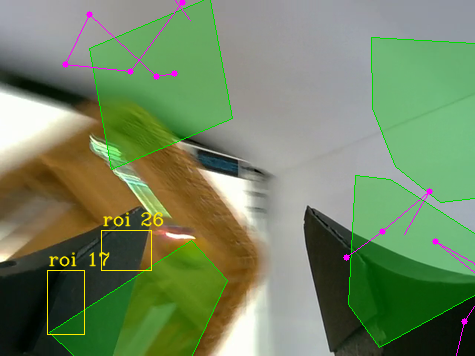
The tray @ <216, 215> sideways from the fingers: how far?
2.5 cm left.

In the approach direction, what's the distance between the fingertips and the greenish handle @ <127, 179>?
Roughly 16.1 cm.

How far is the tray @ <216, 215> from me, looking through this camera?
Roughly 40.8 cm.

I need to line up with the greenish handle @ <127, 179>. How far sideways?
13.9 cm left.

